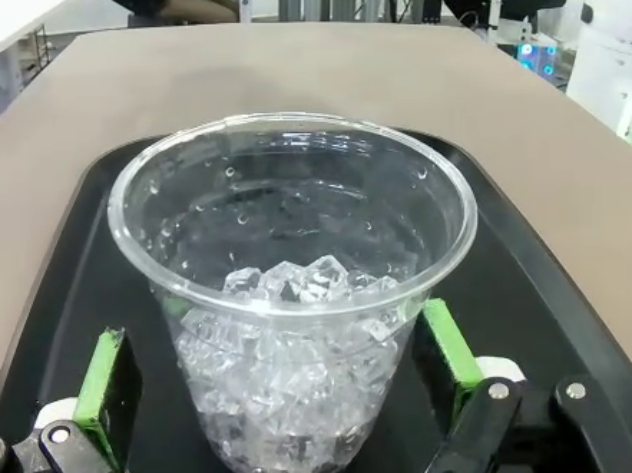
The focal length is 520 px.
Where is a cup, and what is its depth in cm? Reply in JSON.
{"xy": [293, 238], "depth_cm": 17.7}
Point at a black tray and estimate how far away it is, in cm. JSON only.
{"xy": [519, 308], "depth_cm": 23.8}
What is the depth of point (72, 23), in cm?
368.7
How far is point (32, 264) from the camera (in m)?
0.268
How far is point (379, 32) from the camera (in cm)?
69.3
